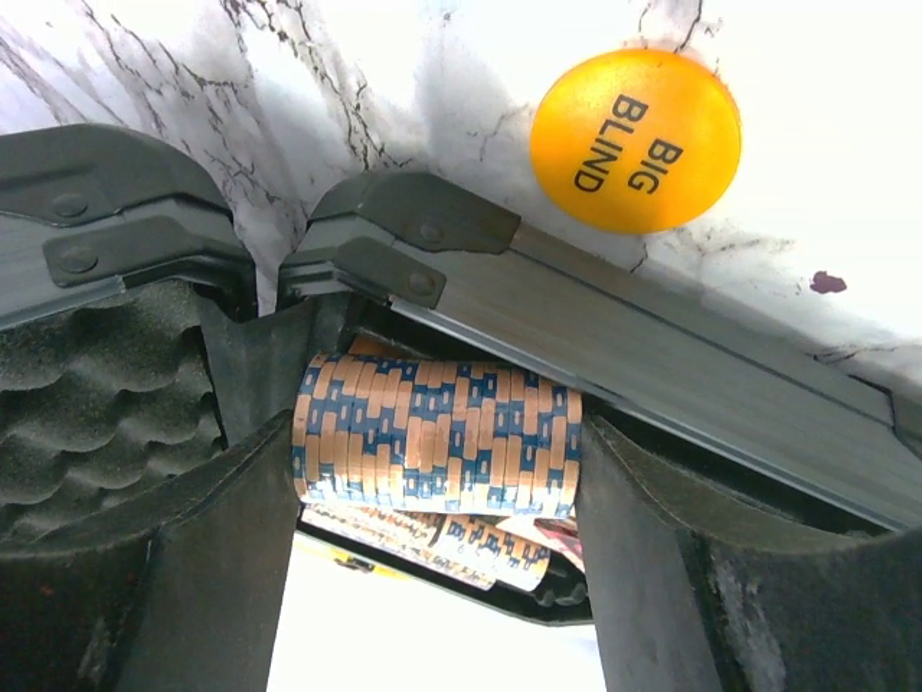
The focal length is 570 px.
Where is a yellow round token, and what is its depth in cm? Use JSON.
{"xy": [636, 140], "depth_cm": 13.1}
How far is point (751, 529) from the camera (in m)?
0.07
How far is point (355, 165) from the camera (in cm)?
16.7
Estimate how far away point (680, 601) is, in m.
0.08
